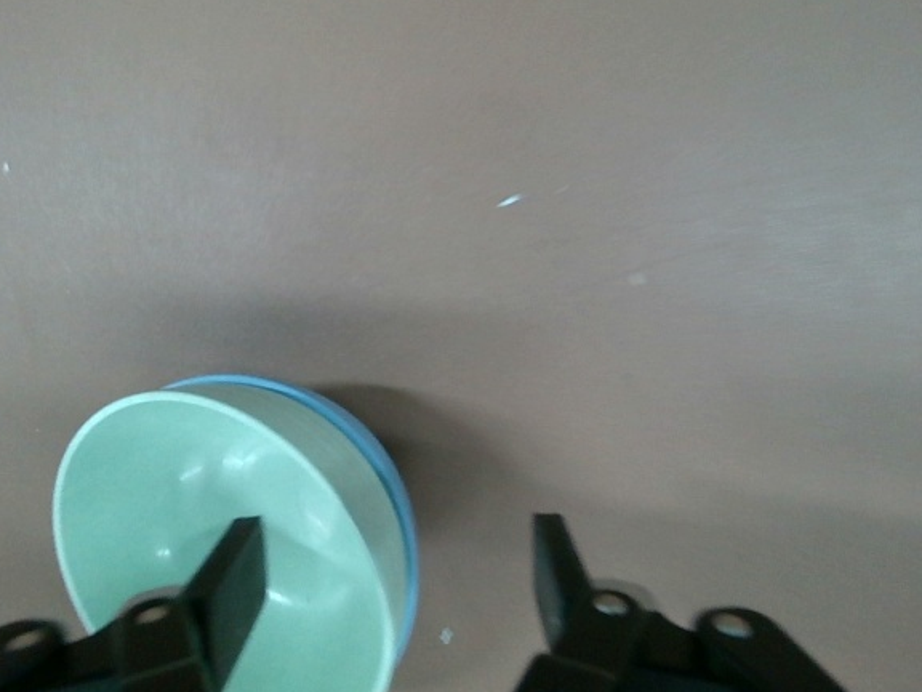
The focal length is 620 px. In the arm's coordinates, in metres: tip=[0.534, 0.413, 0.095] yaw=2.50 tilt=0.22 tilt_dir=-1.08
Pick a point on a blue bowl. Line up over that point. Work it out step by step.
Blue bowl: pixel (392, 492)
Spot straight below the gripper: (455, 453)
Offset right in the image ≈ -0.014 m
Offset up in the image ≈ -0.003 m
Image right, in the arm's axes = (cos(yaw), sin(yaw)) = (cos(2.50), sin(2.50)) = (-0.801, 0.598)
Image up, in the arm's axes = (-sin(yaw), cos(yaw)) = (-0.598, -0.801)
Move = offset right · image right + offset up · image up = -0.014 · (-0.801, 0.598) + (-0.003) · (-0.598, -0.801) = (0.013, -0.006) m
Target = tip + move = (0.534, 0.413) + (0.013, -0.006) = (0.547, 0.407) m
Distance to move = √(0.013² + (-0.006)²) = 0.014 m
Lined up before moving (within 0.02 m)? 0.014 < 0.02, so yes
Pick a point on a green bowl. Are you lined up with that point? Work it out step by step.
Green bowl: pixel (196, 521)
Spot straight below the gripper: (455, 453)
Offset right in the image ≈ -0.098 m
Offset up in the image ≈ -0.022 m
Image right, in the arm's axes = (cos(yaw), sin(yaw)) = (cos(2.50), sin(2.50)) = (-0.801, 0.598)
Image up, in the arm's axes = (-sin(yaw), cos(yaw)) = (-0.598, -0.801)
Move = offset right · image right + offset up · image up = -0.098 · (-0.801, 0.598) + (-0.022) · (-0.598, -0.801) = (0.092, -0.041) m
Target = tip + move = (0.534, 0.413) + (0.092, -0.041) = (0.626, 0.372) m
Distance to move = √(0.092² + (-0.041)²) = 0.101 m
Lined up (within 0.02 m)? 0.101 ≥ 0.02, so no
